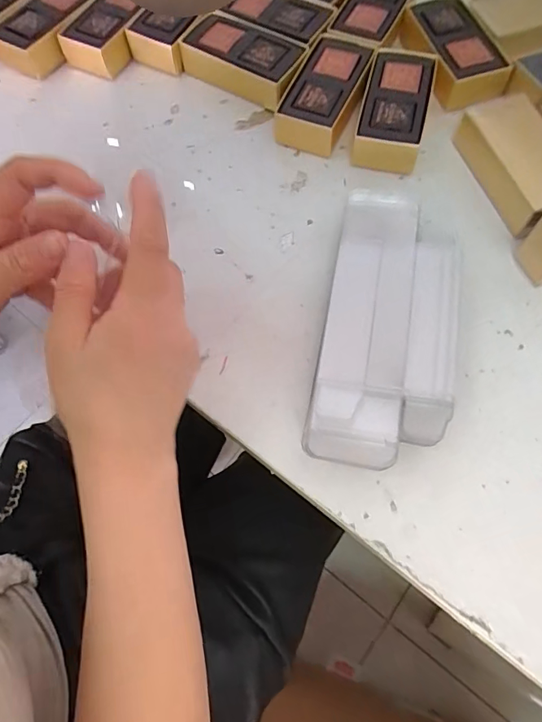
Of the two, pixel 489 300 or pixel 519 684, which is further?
pixel 519 684

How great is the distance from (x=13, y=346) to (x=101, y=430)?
1108 millimetres

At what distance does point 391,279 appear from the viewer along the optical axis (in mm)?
322

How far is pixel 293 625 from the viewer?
18.55 inches

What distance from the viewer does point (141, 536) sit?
241 millimetres

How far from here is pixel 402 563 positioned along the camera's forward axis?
0.916 ft

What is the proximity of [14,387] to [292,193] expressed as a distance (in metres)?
1.053

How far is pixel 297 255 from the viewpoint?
0.369m

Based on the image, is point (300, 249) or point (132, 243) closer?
point (132, 243)

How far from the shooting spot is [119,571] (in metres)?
0.236

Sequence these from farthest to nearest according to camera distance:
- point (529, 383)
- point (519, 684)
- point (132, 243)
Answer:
point (519, 684), point (529, 383), point (132, 243)

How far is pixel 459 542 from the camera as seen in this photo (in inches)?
11.12

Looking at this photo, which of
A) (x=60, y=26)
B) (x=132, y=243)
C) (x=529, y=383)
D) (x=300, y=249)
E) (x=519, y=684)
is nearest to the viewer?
(x=132, y=243)

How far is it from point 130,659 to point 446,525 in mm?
197

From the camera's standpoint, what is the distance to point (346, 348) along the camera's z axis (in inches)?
12.14

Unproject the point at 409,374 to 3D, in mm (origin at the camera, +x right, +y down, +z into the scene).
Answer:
(90, 9, 294)

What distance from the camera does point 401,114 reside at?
1.227ft

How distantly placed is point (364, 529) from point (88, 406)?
18.4 centimetres

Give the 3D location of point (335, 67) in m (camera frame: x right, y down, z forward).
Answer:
(0.057, -0.263, 0.403)

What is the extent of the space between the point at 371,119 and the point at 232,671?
0.495 m

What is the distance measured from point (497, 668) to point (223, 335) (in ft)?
2.939

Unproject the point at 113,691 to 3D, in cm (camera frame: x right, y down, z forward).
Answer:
(-7.7, 16.2, 22.0)

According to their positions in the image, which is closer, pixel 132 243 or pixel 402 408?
pixel 132 243
